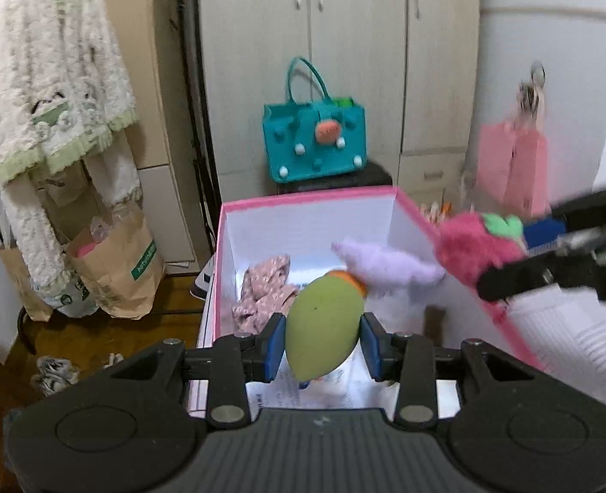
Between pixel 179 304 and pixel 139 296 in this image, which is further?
pixel 179 304

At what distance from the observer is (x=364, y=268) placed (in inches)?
11.39

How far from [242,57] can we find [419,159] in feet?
2.519

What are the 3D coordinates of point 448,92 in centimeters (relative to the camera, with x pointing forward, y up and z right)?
(103.5, 59.0, 54.9)

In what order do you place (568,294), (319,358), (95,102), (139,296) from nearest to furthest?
(319,358)
(568,294)
(95,102)
(139,296)

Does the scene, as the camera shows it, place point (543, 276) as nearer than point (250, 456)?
No

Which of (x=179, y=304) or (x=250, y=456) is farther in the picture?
(x=179, y=304)

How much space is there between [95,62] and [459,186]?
55.15 inches

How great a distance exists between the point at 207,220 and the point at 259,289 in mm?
1165

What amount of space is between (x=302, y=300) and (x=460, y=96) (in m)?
1.248

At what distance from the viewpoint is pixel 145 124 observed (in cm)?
97.0

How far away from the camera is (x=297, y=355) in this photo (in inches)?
5.77

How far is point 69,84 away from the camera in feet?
1.874

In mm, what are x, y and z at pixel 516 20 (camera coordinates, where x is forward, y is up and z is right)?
(720, 795, 732)

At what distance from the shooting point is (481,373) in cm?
7.1

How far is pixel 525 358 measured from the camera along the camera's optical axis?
0.166 metres

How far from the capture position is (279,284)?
0.969 ft

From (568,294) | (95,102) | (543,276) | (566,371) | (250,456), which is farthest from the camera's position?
(95,102)

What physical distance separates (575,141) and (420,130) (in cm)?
59.6

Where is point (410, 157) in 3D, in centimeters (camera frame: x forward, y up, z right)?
(116.9, 34.7, 41.6)

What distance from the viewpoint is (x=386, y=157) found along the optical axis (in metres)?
1.148

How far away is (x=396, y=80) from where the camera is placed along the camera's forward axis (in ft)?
3.202

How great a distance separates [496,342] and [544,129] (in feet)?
3.105
